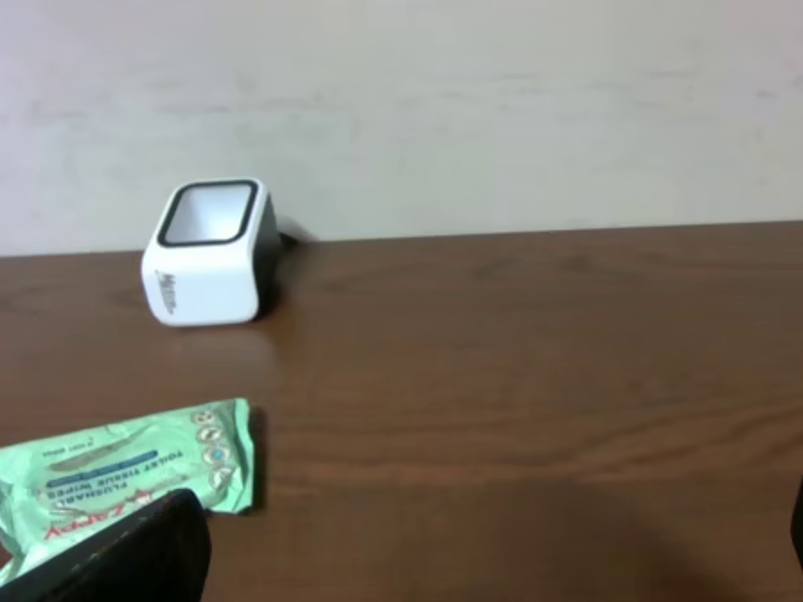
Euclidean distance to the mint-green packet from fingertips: 0.283 m
